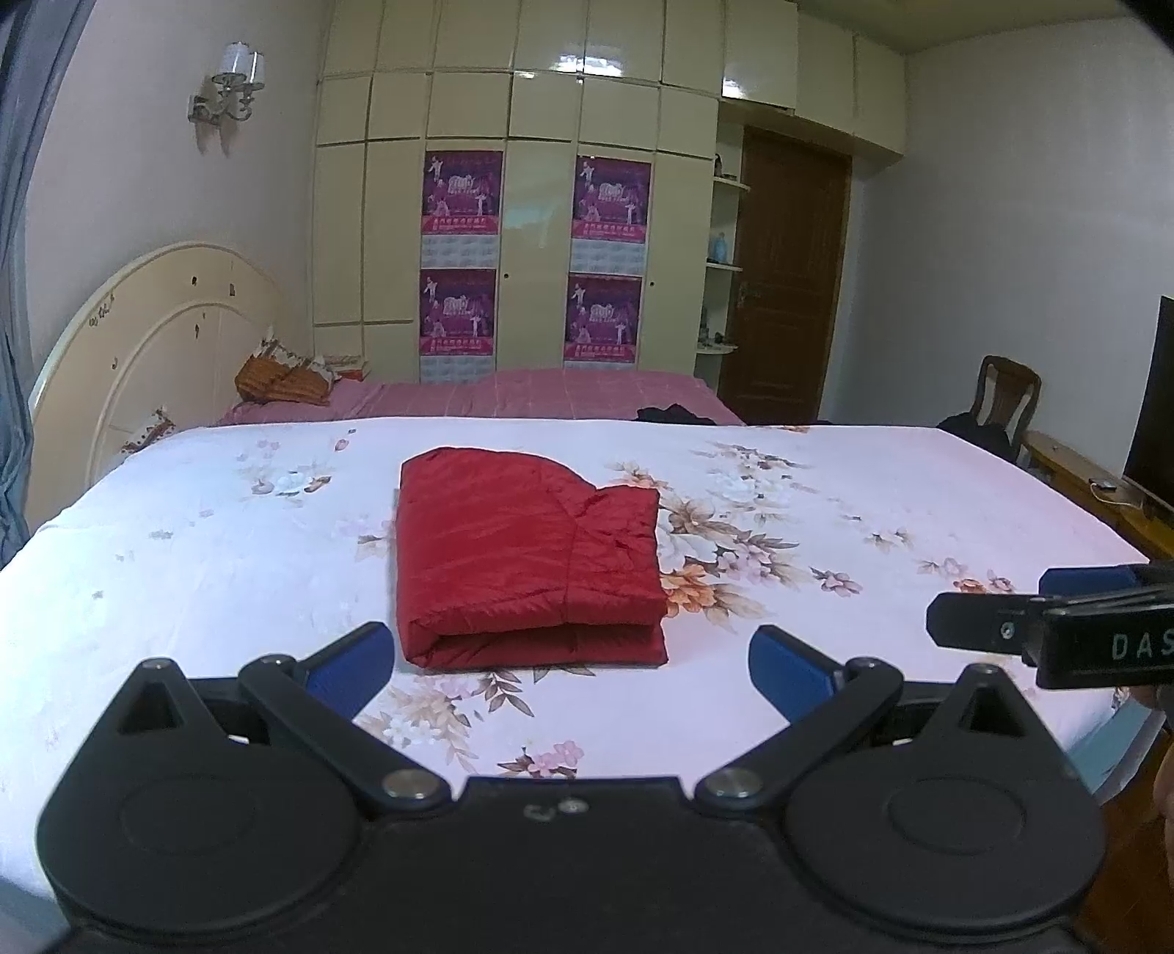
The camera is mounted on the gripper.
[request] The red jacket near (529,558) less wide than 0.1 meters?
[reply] No
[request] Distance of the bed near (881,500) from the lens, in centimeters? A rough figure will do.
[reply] 78 centimeters
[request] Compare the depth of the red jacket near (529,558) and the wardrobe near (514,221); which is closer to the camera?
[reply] The red jacket
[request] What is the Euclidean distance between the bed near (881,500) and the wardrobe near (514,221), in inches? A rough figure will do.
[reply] 92 inches
